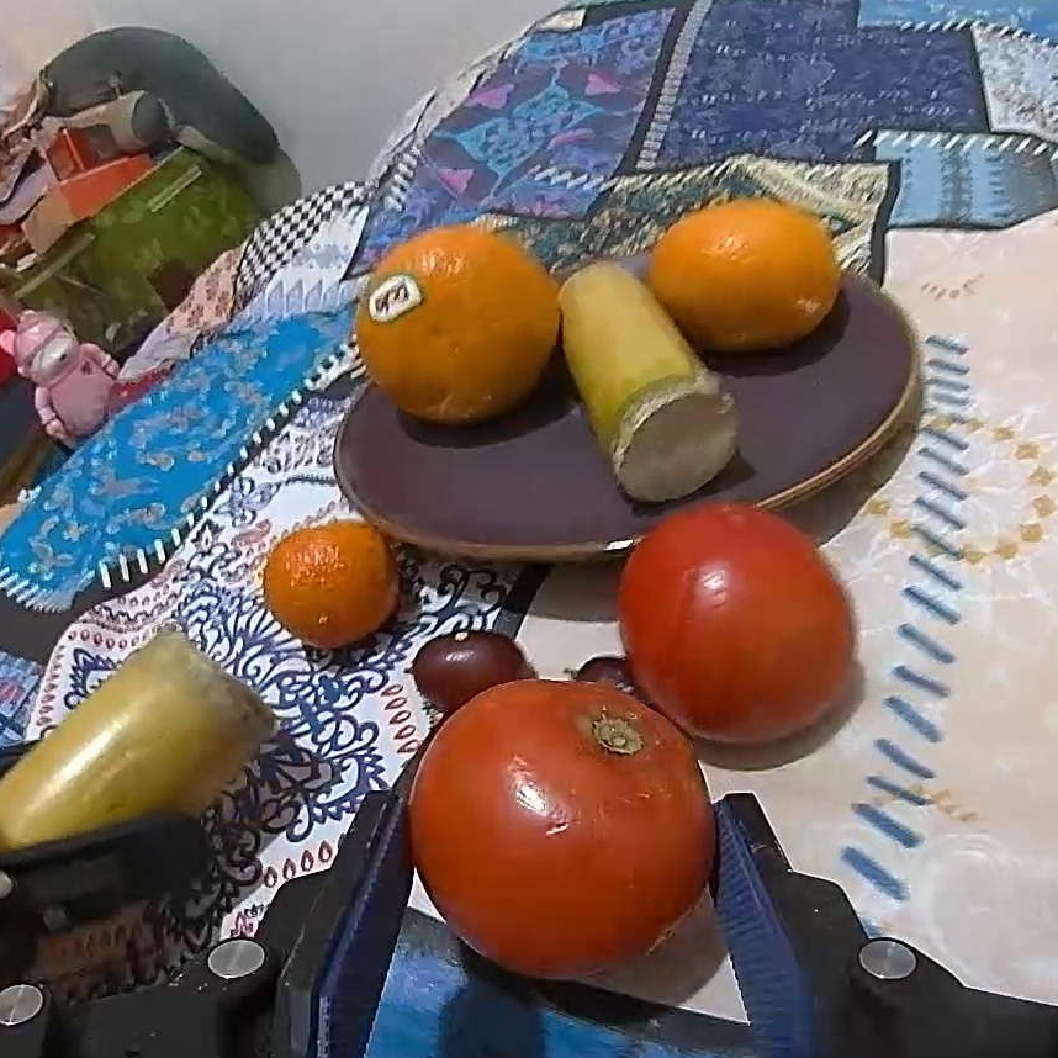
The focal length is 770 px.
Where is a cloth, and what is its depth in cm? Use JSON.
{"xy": [1046, 578], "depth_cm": 15.1}
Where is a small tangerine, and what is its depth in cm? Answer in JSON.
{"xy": [331, 585], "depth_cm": 19.1}
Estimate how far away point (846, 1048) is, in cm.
6.5
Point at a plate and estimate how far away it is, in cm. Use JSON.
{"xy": [873, 418], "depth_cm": 18.3}
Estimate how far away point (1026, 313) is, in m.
0.195
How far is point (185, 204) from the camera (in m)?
1.280
